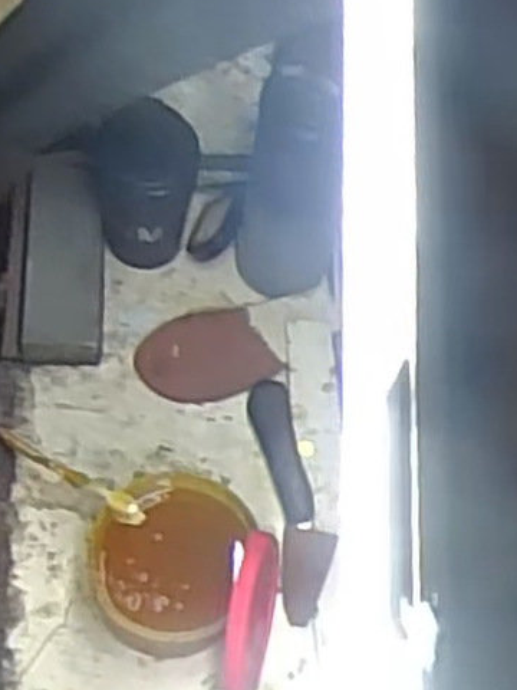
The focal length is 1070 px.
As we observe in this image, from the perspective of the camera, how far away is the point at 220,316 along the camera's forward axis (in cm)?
93.5

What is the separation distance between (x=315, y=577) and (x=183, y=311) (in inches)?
10.70

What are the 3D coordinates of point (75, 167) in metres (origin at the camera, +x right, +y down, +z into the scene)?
(-0.159, -0.153, 0.943)

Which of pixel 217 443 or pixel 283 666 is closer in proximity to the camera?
pixel 283 666

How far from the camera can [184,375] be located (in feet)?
2.975

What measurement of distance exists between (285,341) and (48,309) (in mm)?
203

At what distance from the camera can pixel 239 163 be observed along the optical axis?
98.7 cm

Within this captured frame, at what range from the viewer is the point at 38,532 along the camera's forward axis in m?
0.827

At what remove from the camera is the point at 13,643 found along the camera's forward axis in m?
0.775

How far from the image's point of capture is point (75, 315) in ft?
2.935

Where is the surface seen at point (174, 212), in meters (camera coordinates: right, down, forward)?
(-0.069, -0.108, 0.886)

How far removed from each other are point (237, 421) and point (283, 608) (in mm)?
167

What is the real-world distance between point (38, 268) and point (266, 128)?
249mm

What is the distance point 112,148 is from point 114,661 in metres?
0.408

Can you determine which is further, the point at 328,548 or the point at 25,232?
the point at 25,232

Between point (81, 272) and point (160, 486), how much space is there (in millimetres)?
233

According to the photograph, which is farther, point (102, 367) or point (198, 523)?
point (102, 367)

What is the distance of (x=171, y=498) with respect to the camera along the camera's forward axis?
77.8 cm

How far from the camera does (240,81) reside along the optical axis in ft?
3.693

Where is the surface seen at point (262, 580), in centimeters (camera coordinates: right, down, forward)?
(0.2, 16.4, 73.5)

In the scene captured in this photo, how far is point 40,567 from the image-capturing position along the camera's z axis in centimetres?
81.5
